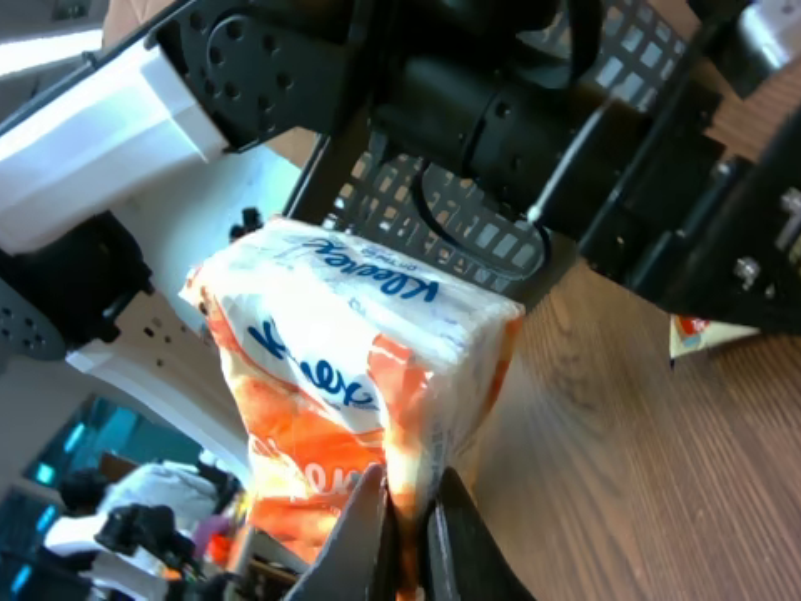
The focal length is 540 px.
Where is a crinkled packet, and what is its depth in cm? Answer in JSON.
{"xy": [366, 343], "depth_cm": 8.8}
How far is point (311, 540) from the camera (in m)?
0.117
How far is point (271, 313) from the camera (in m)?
0.100
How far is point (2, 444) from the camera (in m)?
3.724
